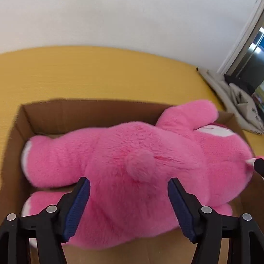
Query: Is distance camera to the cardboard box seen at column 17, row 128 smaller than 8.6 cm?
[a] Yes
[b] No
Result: b
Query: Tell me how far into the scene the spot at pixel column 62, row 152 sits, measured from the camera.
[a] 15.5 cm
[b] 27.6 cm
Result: a
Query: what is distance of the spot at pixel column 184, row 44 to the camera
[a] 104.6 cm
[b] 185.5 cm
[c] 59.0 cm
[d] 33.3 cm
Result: c
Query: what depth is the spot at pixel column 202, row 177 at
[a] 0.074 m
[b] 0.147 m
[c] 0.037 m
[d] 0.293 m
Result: b
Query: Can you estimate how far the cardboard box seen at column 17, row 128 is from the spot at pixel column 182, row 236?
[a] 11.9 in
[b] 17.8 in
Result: a
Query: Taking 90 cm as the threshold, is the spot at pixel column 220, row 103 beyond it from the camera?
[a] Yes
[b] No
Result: b
